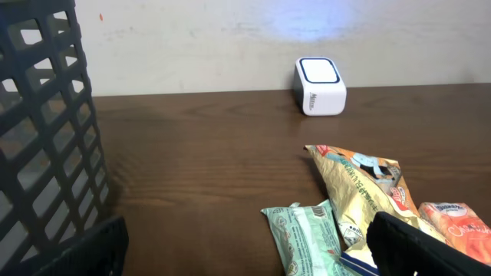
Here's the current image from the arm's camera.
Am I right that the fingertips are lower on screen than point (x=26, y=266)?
No.
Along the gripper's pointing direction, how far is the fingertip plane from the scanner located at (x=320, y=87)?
Still 39.6 centimeters.
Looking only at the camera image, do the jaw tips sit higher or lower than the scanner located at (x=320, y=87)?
The jaw tips are lower in the camera image.
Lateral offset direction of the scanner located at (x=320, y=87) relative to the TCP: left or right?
Easy: right.
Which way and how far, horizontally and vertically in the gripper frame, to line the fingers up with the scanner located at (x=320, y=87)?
Move 13.8 centimeters right and 4.8 centimeters down.
